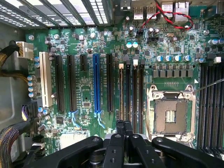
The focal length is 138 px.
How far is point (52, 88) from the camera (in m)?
0.225
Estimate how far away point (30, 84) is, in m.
0.219
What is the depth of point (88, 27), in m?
0.214
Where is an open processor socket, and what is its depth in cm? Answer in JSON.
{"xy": [170, 117], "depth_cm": 21.9}
